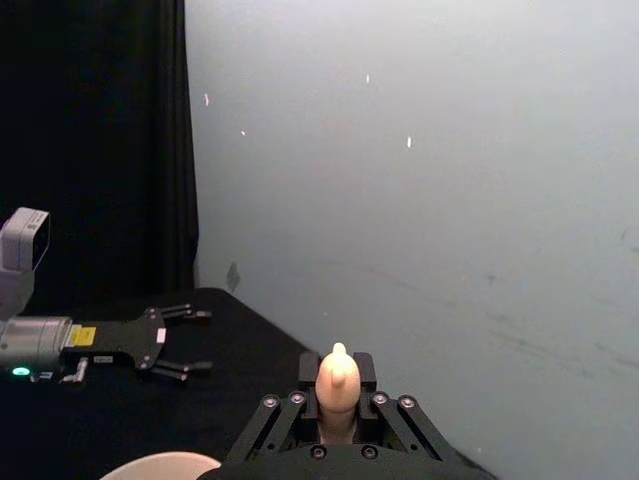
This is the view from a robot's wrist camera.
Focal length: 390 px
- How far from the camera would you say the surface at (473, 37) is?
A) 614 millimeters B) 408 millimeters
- B
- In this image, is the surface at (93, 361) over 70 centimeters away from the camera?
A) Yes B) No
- B
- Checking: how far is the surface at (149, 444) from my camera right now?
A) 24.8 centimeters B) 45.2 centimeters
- B
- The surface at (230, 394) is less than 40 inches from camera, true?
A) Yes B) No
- A
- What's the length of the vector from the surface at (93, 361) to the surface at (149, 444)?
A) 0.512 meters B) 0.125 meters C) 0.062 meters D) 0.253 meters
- B
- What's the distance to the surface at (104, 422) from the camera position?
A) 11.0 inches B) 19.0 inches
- B
